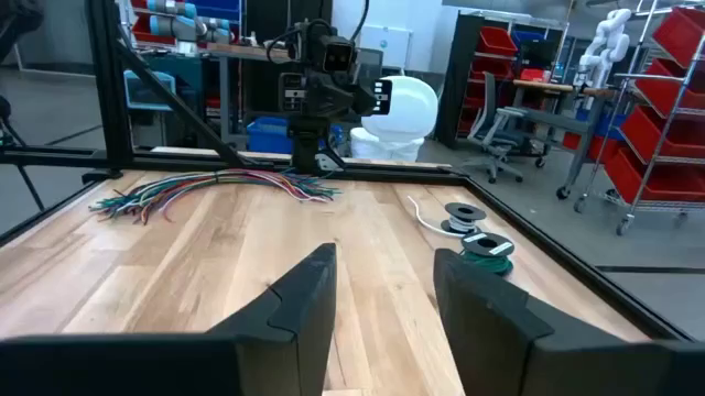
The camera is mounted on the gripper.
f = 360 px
Taking the surface at (x=467, y=317) as the reference, the surface at (x=557, y=205) is farther away by 3.04 m.
The scene depth at the surface at (x=262, y=198) is 0.63 m.
From the lens, the surface at (x=73, y=119) is about 3.89 m away.
